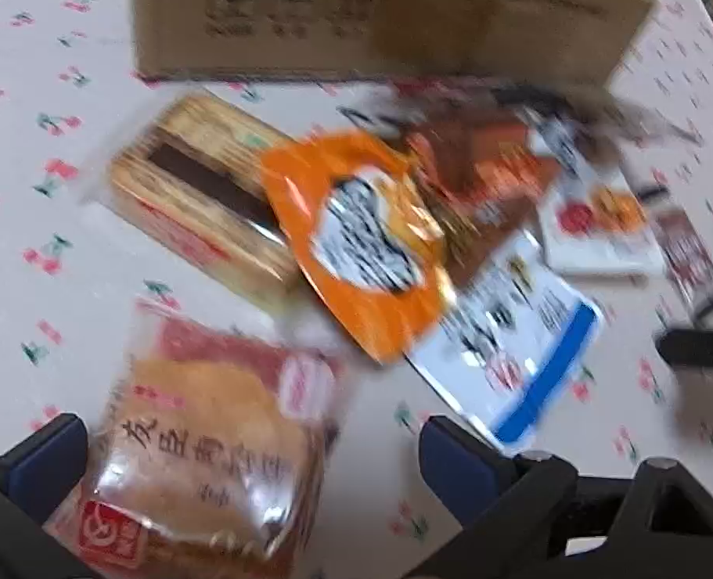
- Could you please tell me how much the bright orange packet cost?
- Can't tell from the photo.
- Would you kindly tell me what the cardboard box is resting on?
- It is resting on a pale surface with a cherry pattern.
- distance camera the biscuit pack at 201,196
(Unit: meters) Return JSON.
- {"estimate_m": 0.18}
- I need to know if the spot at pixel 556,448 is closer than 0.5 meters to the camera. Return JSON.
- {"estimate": true}
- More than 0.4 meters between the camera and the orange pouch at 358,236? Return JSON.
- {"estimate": false}
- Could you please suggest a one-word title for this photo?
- Snacks
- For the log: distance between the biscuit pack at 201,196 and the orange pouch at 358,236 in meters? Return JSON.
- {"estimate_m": 0.05}
